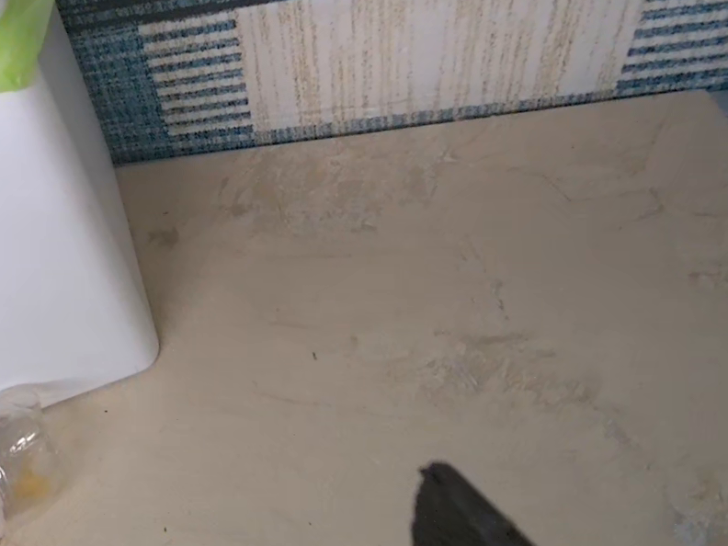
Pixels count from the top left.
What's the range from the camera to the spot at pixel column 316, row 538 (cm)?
34.6 cm
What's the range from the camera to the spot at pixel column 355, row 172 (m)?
0.461 m
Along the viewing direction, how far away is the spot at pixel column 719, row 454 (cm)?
38.2 cm
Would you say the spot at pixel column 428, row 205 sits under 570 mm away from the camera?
yes
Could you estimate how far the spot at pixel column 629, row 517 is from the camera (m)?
0.364 m
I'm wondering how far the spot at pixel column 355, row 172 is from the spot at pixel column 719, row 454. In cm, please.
22.9 cm
